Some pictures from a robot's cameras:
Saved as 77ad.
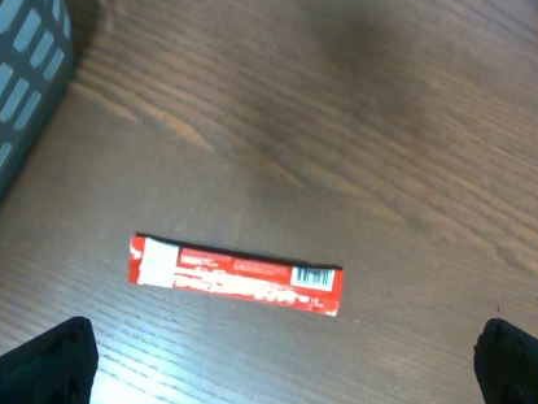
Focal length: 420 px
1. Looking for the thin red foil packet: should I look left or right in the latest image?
Left.
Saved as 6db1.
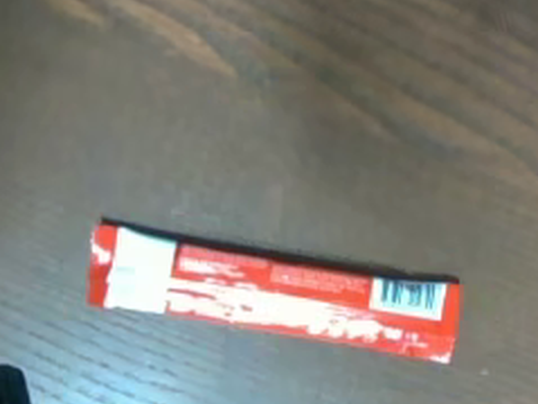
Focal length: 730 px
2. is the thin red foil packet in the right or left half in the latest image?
Right.
